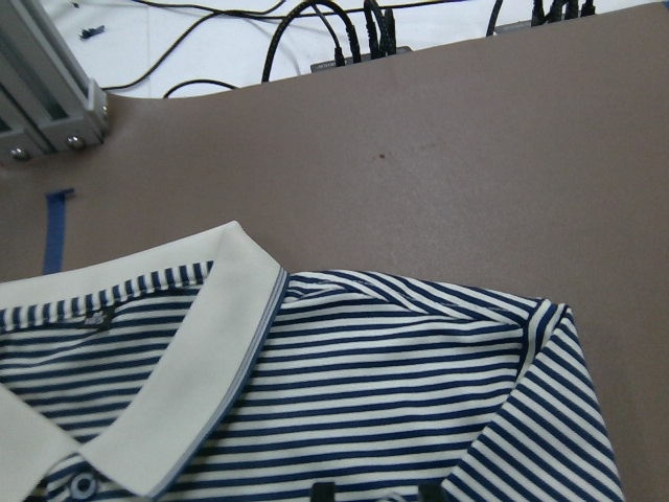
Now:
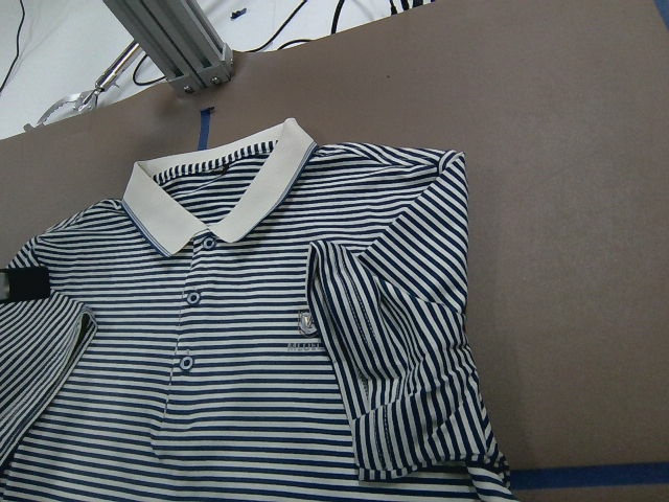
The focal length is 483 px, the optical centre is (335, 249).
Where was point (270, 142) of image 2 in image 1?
[196, 266]
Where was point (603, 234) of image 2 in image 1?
out of view
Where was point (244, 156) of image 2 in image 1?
[145, 292]
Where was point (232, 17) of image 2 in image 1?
[83, 36]
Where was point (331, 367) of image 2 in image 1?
out of view
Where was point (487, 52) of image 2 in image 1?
[526, 130]
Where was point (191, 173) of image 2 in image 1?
[35, 324]
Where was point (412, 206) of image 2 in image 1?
[506, 412]
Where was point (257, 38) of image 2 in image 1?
[126, 70]
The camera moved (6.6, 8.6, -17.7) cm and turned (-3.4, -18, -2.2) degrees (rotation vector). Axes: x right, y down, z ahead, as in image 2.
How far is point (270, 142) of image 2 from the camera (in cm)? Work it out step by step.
In image 1: (196, 266)
Lens distortion: small
Corrected for the turn = (196, 266) rotated by (3.4, 18, 2.2) degrees = (351, 235)
Shift in y = 235 − 142 = 93 px
Pixels from centre = 235 − 249 = -14 px
Depth = (focal length × move down − pixels from centre × move ahead) / shift = (483 × 8.6 − (-14) × (-17.7)) / 93 = (4153.8 − 247.8) / 93 = 3906 / 93 = 42.0 cm
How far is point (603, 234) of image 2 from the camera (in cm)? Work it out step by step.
In image 1: out of view, so can't triangulate
Depth by eye ≈ 30.6 cm
